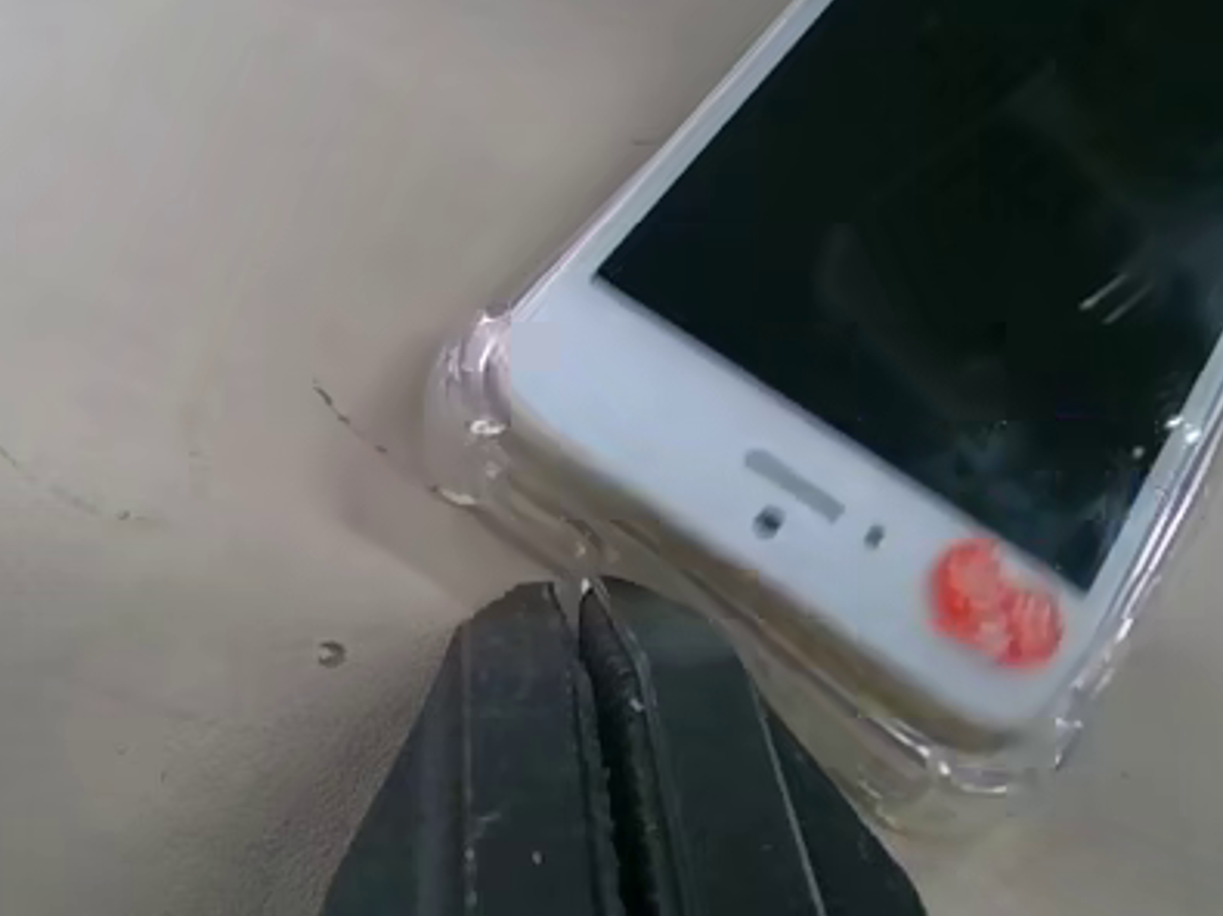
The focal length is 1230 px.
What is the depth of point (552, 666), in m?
0.087
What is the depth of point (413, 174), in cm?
12.2
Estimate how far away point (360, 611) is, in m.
0.101
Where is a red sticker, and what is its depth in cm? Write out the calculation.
Position in the image: (989, 608)
Opposite edges: (938, 564), (1046, 657)
Size in the image = sqrt((1046 - 938)**2 + (657 - 564)**2) = 143 px
Physical size ~ 1.2 cm
Depth = focal length * physical size / size in the image = 1230 * 1.2 / 143 = 10.3 cm
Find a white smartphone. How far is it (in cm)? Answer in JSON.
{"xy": [973, 385], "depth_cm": 10.9}
